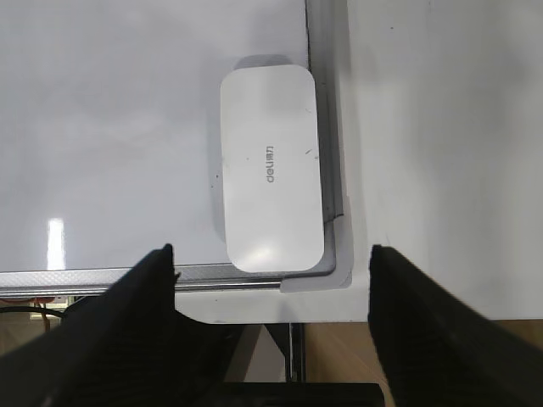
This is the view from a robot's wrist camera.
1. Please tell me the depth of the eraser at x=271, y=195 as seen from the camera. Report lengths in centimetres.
26.4
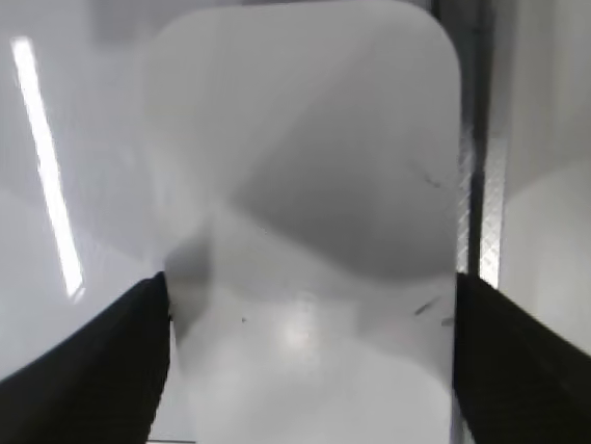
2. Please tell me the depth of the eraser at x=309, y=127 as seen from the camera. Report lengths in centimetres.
10.6
